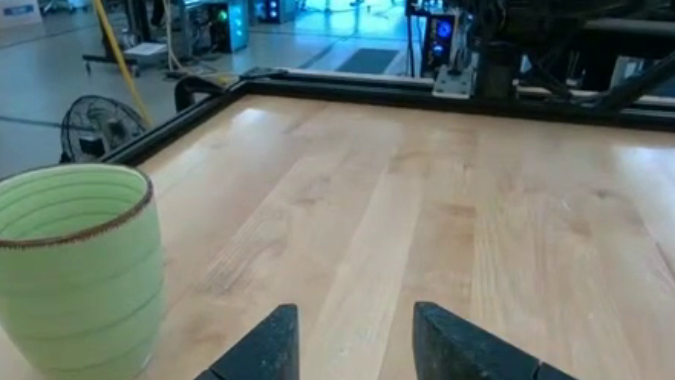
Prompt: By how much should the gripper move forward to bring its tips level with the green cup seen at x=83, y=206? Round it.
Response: 17 cm

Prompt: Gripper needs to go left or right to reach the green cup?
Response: left

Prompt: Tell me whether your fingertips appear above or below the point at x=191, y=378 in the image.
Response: above

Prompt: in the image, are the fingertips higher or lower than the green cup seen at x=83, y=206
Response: lower

